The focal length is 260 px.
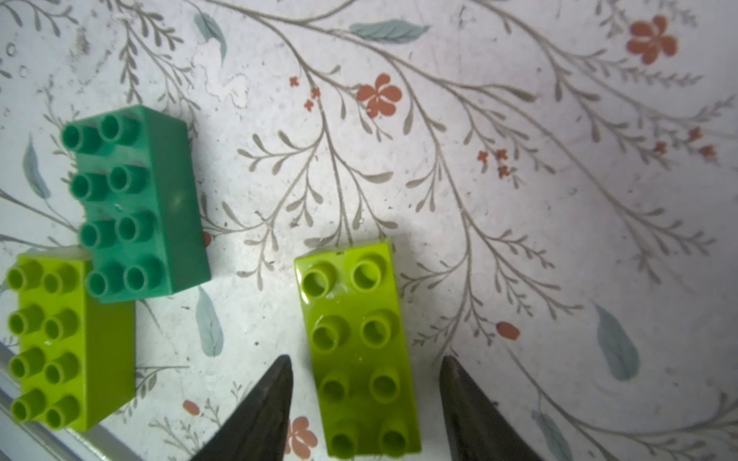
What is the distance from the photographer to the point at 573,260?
92 mm

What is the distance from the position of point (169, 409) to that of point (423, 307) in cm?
12.4

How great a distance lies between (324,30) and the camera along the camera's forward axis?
0.10 metres

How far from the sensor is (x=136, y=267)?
88 millimetres

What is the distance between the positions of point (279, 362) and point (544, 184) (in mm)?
109

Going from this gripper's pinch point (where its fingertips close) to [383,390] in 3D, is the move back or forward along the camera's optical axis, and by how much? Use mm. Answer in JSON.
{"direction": "back", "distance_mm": 17}

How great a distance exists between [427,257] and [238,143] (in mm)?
88

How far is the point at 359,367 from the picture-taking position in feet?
0.26

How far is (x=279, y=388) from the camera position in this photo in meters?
0.08

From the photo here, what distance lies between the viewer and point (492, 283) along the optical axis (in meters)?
0.10

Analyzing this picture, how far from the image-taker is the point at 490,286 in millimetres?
96

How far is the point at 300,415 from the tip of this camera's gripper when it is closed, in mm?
40

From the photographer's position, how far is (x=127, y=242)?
0.290 ft

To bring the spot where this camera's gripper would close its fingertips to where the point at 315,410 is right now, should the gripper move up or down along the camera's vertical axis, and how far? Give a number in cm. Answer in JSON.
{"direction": "down", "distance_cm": 2.2}

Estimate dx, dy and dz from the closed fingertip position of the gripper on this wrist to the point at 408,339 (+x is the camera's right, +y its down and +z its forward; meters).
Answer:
(0.016, -0.009, 0.006)

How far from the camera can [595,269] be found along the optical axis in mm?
91

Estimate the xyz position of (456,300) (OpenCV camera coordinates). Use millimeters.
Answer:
(35, 27, 98)

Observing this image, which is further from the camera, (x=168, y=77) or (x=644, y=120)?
(x=168, y=77)

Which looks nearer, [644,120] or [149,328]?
[644,120]

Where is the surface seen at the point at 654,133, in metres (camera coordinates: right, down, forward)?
(0.096, -0.029, 0.086)

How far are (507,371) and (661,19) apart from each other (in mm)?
122

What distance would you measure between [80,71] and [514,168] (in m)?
0.19

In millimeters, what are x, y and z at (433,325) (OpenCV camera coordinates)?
(26, 36, 100)

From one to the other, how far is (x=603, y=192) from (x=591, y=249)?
19 millimetres
